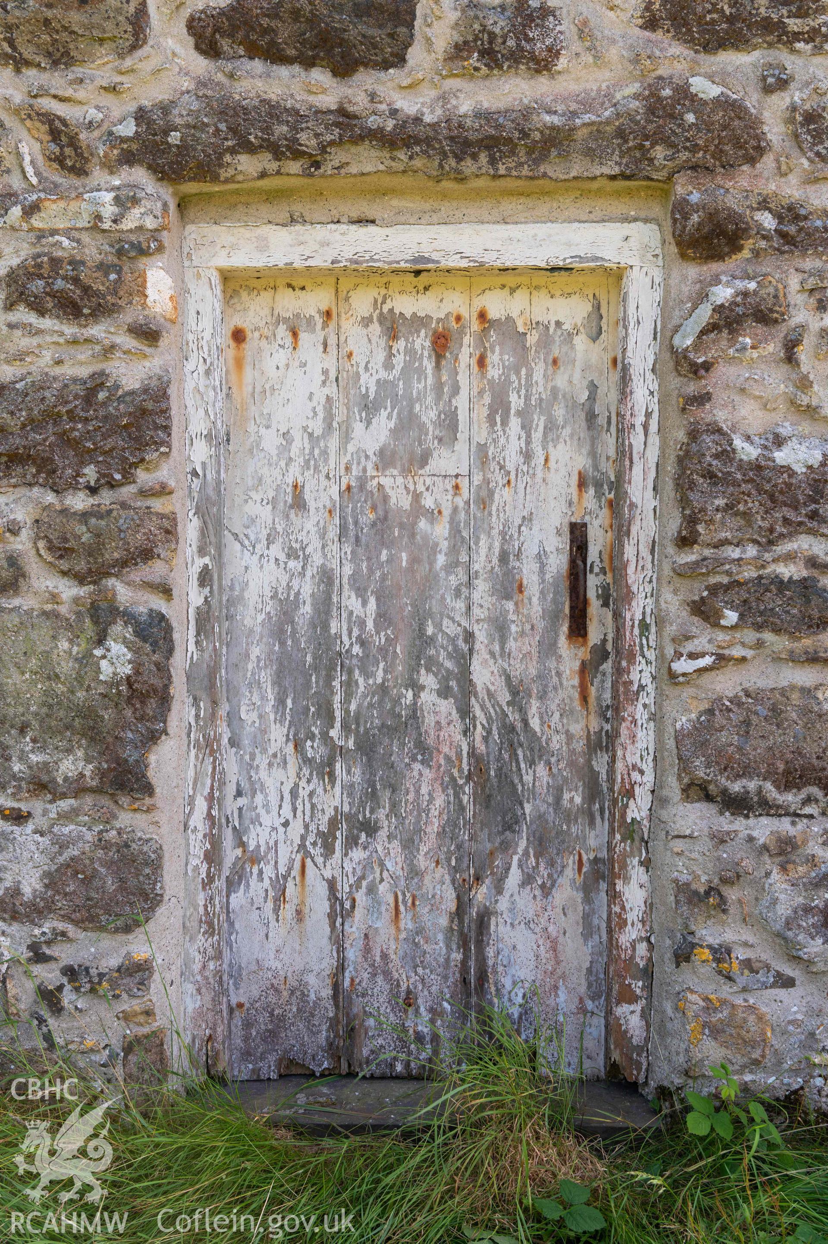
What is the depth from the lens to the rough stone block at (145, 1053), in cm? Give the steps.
Edge pixels: (149, 1029), (149, 1086)
True span across the view ≈ 11.8 cm
Span in pixels = 1086 - 1029 = 57 px
Focal length ≈ 840 px
Depth = focal length · true span / span in pixels = 840 · 11.8 / 57 = 173.9 cm
